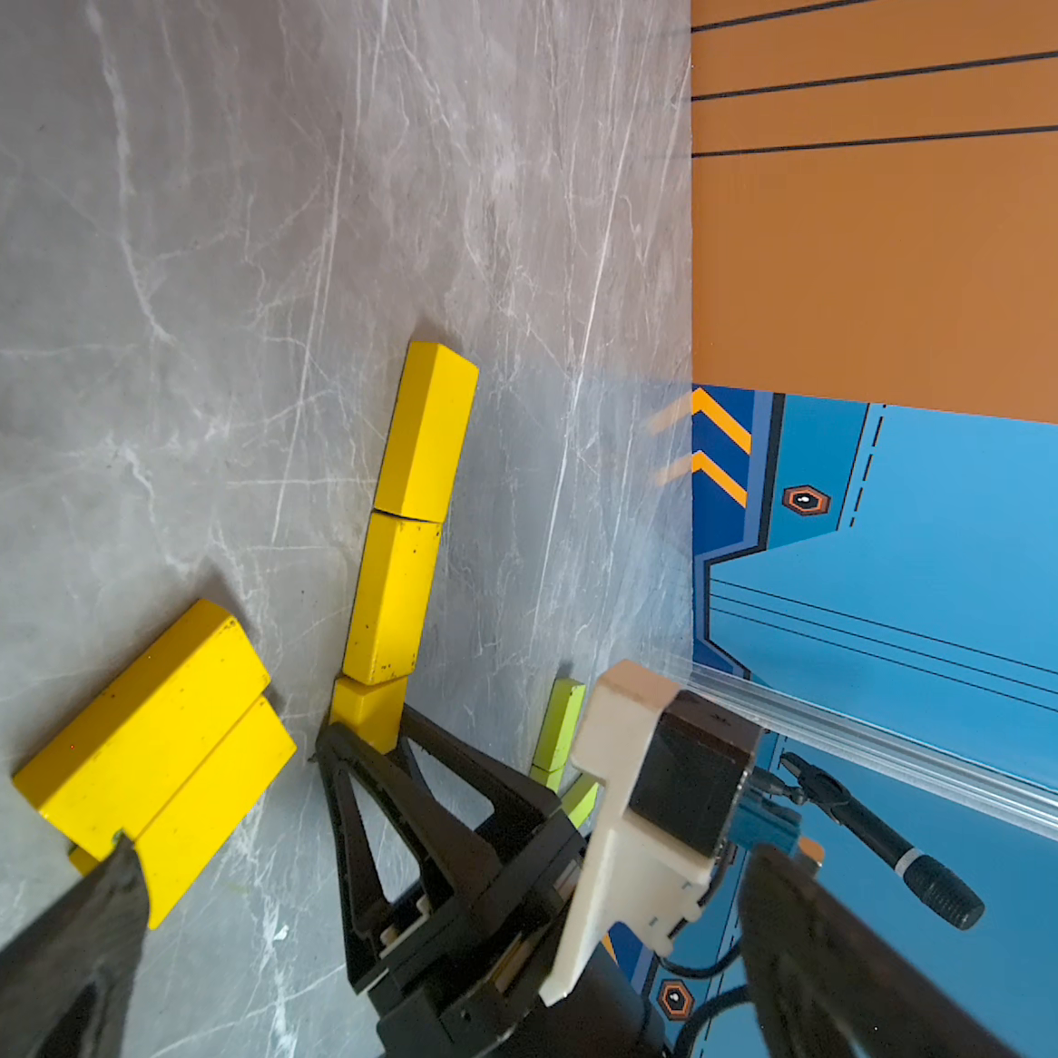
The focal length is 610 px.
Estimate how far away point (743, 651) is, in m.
0.908
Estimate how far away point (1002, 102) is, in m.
0.338
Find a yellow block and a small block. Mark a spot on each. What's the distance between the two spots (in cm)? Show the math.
Yellow block: pixel (435, 398), depth ≈ 22.3 cm
Small block: pixel (392, 599), depth ≈ 23.0 cm
Gap in the image plane ≈ 7.1 cm
Depth gap = 23.0 - 22.3 = 0.7 cm
Total distance = √(gap in the image plane² + depth gap²) = √(7.1² + 0.7²) = 7.1 cm
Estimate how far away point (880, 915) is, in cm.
79.4
